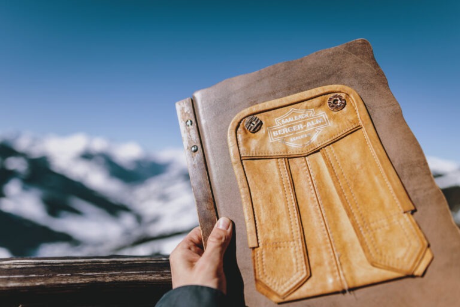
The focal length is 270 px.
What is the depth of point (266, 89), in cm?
31.7
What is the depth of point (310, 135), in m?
0.289
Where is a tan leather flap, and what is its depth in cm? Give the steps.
Position in the image: (295, 126)
Edges: (238, 140), (356, 111)
Span in pixels = sqrt((356 - 238)^2 + (140 - 111)^2) = 122 px
Physical span: about 13.5 cm
Distance from the camera = focal length * physical span / span in pixels = 270 * 13.5 / 122 = 29.9 cm
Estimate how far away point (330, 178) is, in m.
0.279
